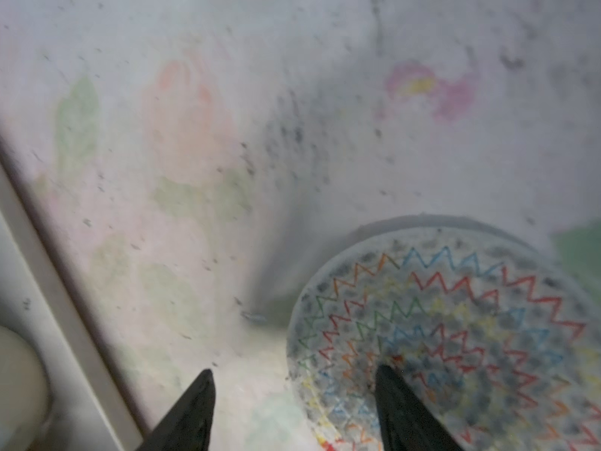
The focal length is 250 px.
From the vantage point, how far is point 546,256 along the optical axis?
83 millimetres

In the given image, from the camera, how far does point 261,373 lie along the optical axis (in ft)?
0.370

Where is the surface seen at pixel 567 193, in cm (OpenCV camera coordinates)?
(8.0, -0.9, 8.0)

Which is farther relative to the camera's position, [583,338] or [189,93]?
[189,93]

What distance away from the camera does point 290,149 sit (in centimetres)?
9.8

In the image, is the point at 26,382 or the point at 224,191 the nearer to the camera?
the point at 224,191

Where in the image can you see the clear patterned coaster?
[471, 331]

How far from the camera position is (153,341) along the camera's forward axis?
12.6cm

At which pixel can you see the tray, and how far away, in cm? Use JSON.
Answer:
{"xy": [2, 218], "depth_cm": 13.0}

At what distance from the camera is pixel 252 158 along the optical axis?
10.2 cm

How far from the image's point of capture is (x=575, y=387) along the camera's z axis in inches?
3.21

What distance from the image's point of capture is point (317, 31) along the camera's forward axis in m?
0.091

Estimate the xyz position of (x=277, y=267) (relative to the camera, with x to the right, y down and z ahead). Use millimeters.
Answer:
(-10, 17, 105)

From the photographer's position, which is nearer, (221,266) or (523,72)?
(523,72)

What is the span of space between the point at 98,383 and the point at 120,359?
0.014 meters

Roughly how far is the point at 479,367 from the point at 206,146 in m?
0.127

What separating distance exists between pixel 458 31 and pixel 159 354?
0.575 feet

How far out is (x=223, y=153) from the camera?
10.5 centimetres
